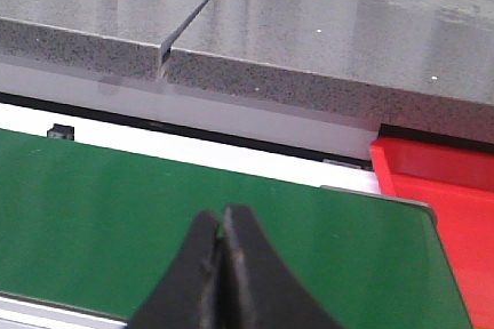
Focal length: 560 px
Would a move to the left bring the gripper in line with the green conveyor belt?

yes

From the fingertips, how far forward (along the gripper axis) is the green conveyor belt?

approx. 17.2 centimeters

